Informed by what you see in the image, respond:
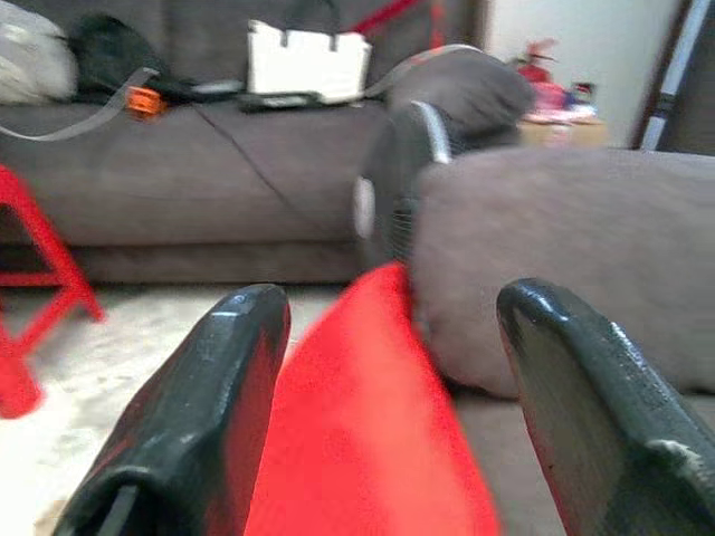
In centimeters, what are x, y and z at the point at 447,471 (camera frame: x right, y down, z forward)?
(6.0, 14.0, 30.0)

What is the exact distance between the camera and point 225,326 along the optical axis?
74 millimetres

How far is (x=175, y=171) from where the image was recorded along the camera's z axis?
91.3 centimetres

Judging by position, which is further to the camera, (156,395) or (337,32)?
(337,32)

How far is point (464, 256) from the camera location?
1.223 feet

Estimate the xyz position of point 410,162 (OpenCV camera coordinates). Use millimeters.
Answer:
(74, -138, 625)

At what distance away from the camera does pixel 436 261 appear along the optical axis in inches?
15.26

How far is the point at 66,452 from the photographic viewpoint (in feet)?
2.628

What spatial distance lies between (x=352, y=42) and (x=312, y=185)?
450 mm

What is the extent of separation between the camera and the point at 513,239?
36.7cm

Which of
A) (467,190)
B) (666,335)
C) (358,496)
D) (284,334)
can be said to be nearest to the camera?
(284,334)

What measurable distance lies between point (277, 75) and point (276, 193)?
0.373m

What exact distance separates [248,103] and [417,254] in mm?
743

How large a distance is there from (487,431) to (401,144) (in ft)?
1.386

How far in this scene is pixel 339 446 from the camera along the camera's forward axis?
0.323m

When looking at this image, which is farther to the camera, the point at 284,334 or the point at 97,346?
the point at 97,346

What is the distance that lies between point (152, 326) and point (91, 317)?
0.545 feet

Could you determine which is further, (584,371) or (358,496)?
(358,496)

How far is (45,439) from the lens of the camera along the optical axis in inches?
32.49

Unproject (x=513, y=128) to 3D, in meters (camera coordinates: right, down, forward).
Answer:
(0.300, -0.256, 0.865)

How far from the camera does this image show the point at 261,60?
1.104 metres

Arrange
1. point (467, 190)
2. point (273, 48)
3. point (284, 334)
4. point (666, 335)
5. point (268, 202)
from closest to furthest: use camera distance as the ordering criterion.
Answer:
point (284, 334) < point (666, 335) < point (467, 190) < point (268, 202) < point (273, 48)

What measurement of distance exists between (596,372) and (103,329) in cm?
117.9
